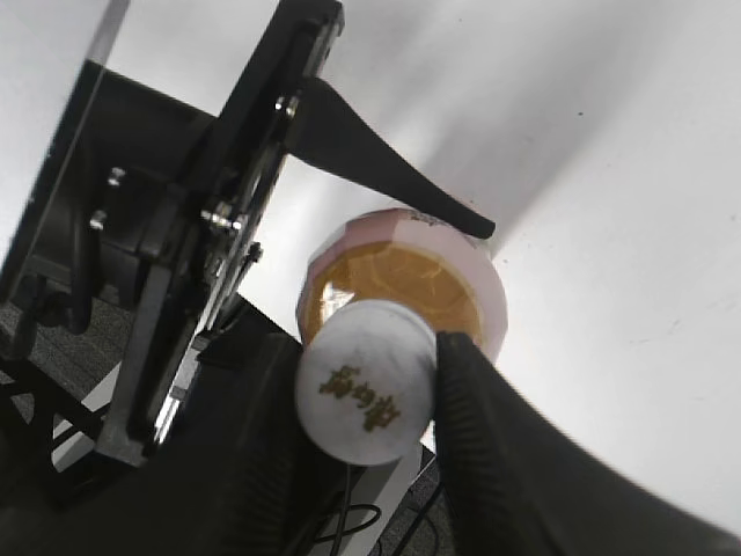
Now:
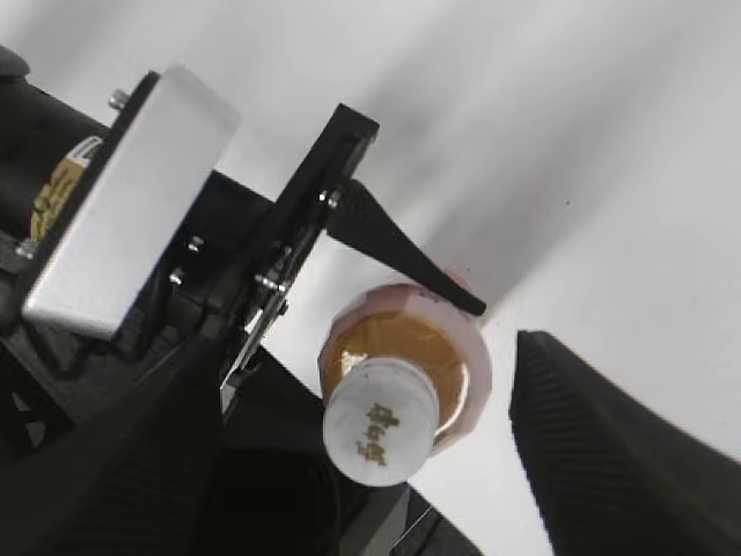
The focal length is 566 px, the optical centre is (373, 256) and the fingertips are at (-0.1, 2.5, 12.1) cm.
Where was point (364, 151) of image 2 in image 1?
[328, 43]
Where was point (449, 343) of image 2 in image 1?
[453, 276]
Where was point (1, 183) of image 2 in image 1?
out of view
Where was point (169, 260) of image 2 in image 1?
[88, 201]
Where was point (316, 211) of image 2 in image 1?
[272, 124]
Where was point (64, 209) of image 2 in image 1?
out of view
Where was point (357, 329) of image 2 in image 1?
[336, 268]
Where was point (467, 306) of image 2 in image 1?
[470, 228]
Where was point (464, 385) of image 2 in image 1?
[477, 324]
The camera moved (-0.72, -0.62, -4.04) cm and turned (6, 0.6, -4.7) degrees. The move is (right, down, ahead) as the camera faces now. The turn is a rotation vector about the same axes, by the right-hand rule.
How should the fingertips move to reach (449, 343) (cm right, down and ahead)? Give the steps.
Match in image 1: (453, 276)
Lens distortion: small
Corrected for the turn = (453, 276) rotated by (-6, -0.6, 4.7) degrees = (443, 342)
Disparity in x = 443 - 449 = -6 px, too small to triangulate
Estimated depth ~ 19.3 cm
Right of the camera = (x - centre x) * depth / focal length = (449 - 373) * 19.3 / 566 = 2.6 cm
Down from the camera = (y - centre y) * depth / focal length = (343 - 256) * 19.3 / 566 = 3.0 cm
From the fingertips = (right, down, depth) - fingertips = (2.6, 3.0, 19.3) - (-0.1, 2.5, 12.1) = (2.7, 0.5, 7.2) cm
If I closed now, would that point be between the fingertips? no
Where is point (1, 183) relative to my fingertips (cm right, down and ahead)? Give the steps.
Match in image 1: out of view, so can't triangulate
Estimated depth ~ 19.8 cm
Right of the camera ~ -12.8 cm
Down from the camera ~ -2.5 cm
From the fingertips = (right, down, depth) - fingertips = (-12.8, -2.5, 19.8) - (-0.1, 2.5, 12.1) = (-12.7, -5.0, 7.7) cm
If I closed now, would that point be between the fingertips? no
